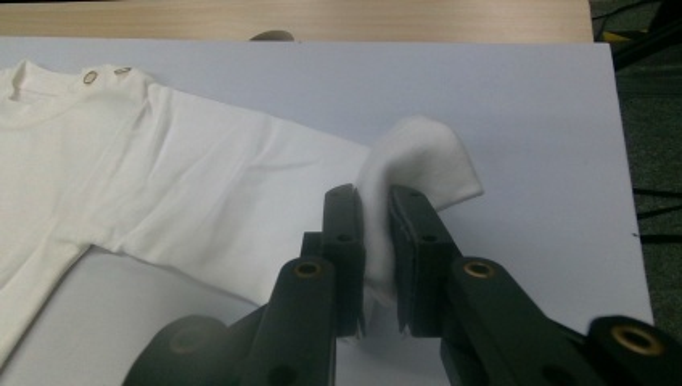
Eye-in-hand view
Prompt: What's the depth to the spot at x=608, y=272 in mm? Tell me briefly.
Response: Looks like 138 millimetres.

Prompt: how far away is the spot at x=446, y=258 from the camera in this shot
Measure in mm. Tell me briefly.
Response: It's 75 millimetres away.

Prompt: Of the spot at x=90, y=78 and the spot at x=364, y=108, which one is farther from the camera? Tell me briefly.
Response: The spot at x=90, y=78 is further.

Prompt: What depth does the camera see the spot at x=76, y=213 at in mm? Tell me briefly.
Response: Its depth is about 206 millimetres.

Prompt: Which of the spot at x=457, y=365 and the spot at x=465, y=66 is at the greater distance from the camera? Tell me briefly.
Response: That would be the spot at x=465, y=66.

